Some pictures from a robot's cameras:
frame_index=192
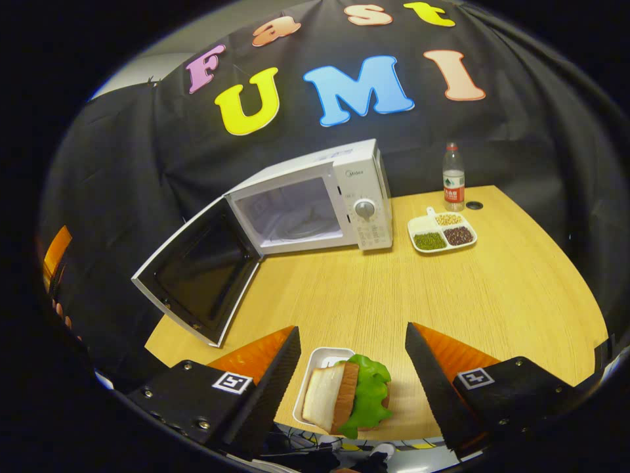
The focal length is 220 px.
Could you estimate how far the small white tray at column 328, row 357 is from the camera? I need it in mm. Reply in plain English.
The small white tray at column 328, row 357 has a depth from the camera of 267mm.

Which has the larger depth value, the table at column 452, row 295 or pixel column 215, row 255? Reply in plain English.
Of the table at column 452, row 295 and pixel column 215, row 255, the more distant from the viewpoint is pixel column 215, row 255.

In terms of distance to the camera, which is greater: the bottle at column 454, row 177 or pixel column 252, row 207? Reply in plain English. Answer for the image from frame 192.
Measured from the camera, the farther of the bottle at column 454, row 177 and pixel column 252, row 207 is pixel column 252, row 207.

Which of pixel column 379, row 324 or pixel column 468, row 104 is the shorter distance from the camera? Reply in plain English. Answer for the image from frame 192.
Of pixel column 379, row 324 and pixel column 468, row 104, the shallower in depth is pixel column 379, row 324.

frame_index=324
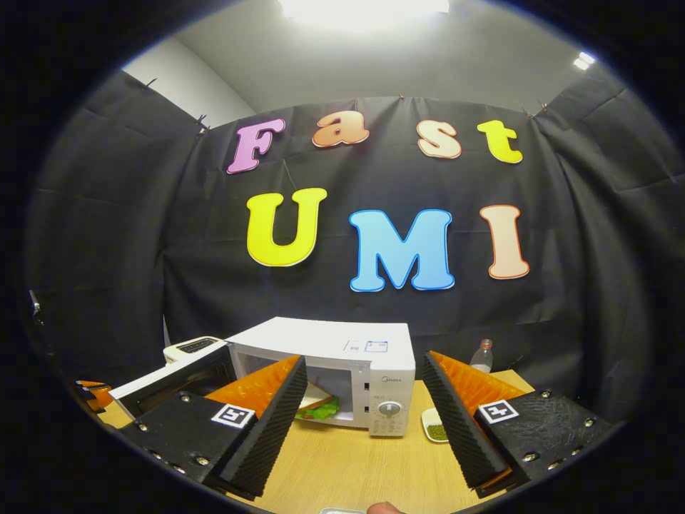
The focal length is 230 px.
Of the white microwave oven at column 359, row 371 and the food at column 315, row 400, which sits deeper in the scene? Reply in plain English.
When the white microwave oven at column 359, row 371 and the food at column 315, row 400 are compared by camera distance, the farther is the food.

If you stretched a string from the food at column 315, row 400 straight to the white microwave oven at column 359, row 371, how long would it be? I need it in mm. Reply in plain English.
In the real scene, the food at column 315, row 400 and the white microwave oven at column 359, row 371 are separated by 179mm, point to point.

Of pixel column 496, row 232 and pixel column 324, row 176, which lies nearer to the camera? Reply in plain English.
Between pixel column 496, row 232 and pixel column 324, row 176, the one closer to the camera is pixel column 496, row 232.

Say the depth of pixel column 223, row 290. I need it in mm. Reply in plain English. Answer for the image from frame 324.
The photo places pixel column 223, row 290 at a depth of 826mm.

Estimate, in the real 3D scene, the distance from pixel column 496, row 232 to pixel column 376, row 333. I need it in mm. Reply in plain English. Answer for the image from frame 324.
In the real scene, pixel column 496, row 232 and pixel column 376, row 333 are separated by 570mm, point to point.

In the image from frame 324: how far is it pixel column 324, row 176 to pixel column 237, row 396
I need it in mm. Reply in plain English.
From pixel column 324, row 176 to pixel column 237, row 396 it is 835mm.

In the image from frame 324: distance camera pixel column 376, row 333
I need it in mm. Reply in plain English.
The distance between the lens and pixel column 376, row 333 is 544mm.

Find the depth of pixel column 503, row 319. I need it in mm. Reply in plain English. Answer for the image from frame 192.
Relative to the camera, pixel column 503, row 319 sits at a depth of 200mm.

